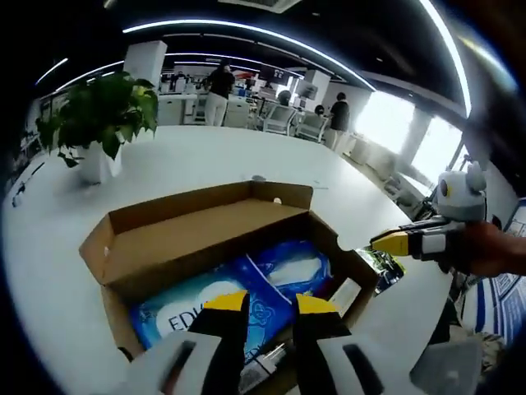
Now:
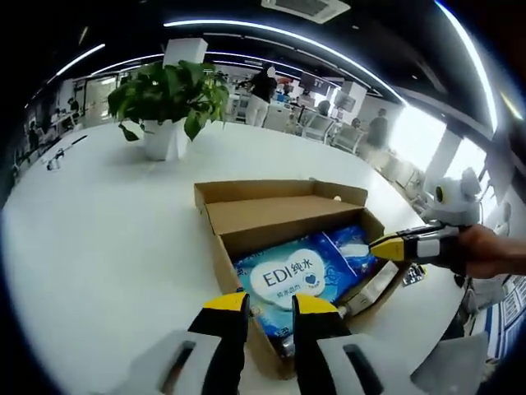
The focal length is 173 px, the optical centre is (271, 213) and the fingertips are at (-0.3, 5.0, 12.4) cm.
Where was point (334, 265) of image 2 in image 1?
[262, 298]
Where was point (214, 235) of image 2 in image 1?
[100, 285]
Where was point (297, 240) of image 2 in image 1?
[215, 269]
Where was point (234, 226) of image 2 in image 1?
[131, 267]
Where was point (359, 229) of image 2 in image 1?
[304, 239]
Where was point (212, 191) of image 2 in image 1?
[125, 217]
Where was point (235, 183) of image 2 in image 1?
[155, 201]
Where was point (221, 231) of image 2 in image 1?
[108, 279]
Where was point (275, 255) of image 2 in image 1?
[185, 293]
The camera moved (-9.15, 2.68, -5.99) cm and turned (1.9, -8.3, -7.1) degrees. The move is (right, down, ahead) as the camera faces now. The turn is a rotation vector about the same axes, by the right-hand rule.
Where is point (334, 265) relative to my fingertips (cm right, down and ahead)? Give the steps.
Same point in image 1: (262, 298)
Lens distortion: too large to triangulate
Estimated depth ≈ 24.2 cm
Right of the camera ≈ 9.7 cm
Down from the camera ≈ 7.8 cm
From the fingertips = (right, down, depth) − fingertips = (9.7, 7.8, 24.2) − (-0.3, 5.0, 12.4) = (10.0, 2.8, 11.8) cm
Between the fingers? no
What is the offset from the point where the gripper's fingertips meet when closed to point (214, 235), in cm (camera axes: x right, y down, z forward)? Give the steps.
Same point in image 1: (100, 285)
Lens distortion: too large to triangulate
Estimated depth ≈ 17.4 cm
Right of the camera ≈ -5.9 cm
Down from the camera ≈ 2.3 cm
From the fingertips = (right, down, depth) − fingertips = (-5.9, 2.3, 17.4) − (-0.3, 5.0, 12.4) = (-5.6, -2.7, 5.0) cm
Between the fingers? no
